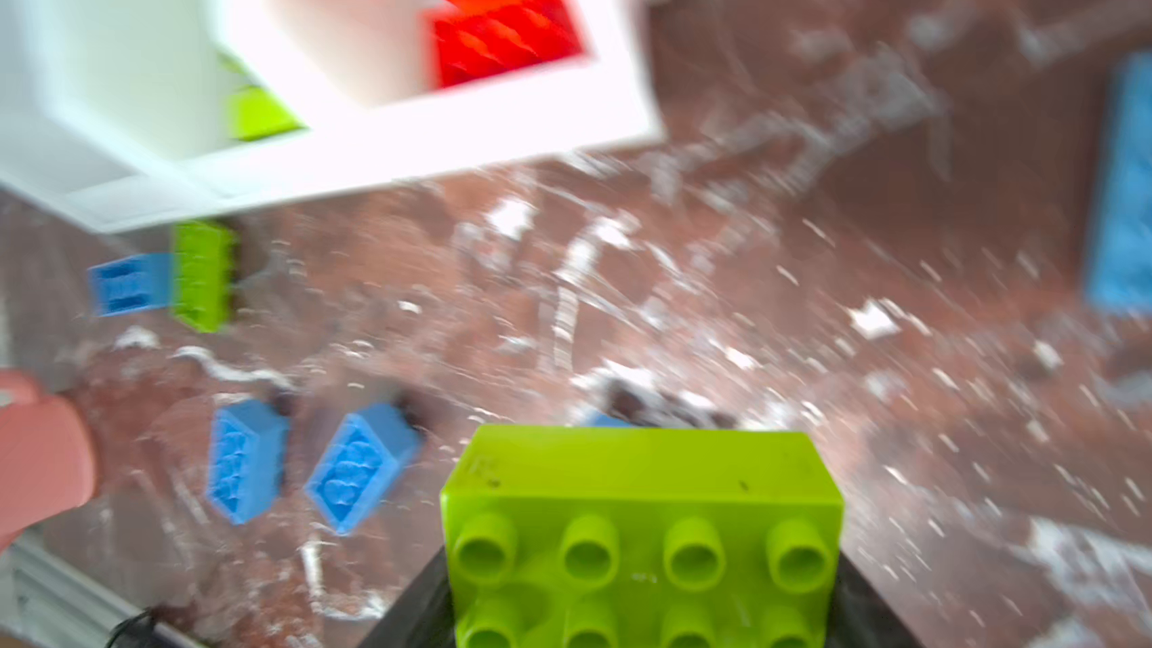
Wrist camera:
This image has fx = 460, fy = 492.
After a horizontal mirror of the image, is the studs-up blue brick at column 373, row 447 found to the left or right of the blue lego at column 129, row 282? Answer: left
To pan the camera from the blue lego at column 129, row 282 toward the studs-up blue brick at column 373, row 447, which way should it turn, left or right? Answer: right
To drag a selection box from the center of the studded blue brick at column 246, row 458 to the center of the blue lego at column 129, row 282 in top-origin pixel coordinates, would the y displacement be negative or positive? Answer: negative
